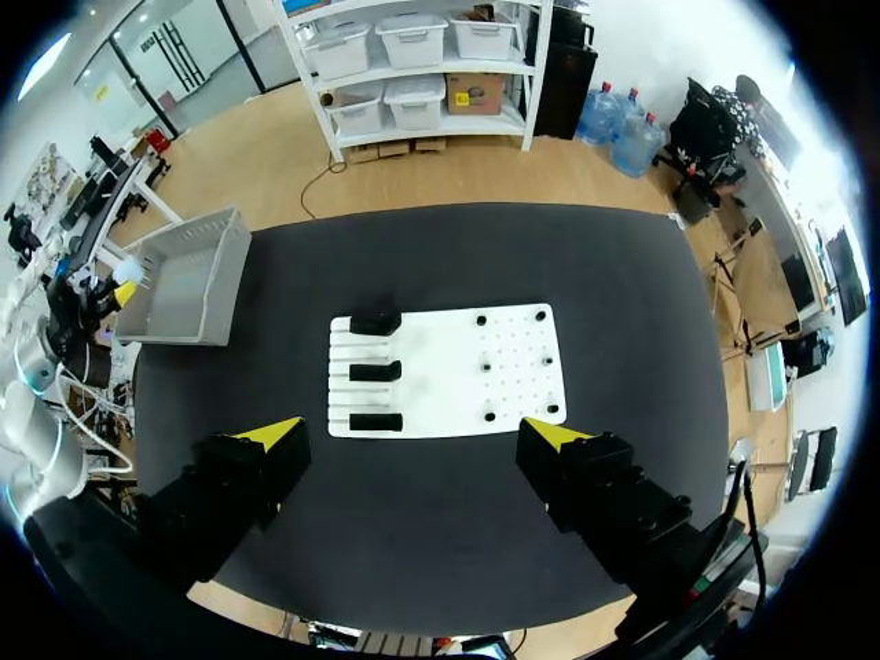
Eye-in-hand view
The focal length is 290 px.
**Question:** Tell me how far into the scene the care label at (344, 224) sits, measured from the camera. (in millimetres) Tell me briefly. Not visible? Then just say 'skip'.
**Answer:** skip

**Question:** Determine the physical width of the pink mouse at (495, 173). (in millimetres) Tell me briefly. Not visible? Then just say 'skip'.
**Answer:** skip

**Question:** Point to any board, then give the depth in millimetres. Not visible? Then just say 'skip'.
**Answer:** (521, 392), 331 mm

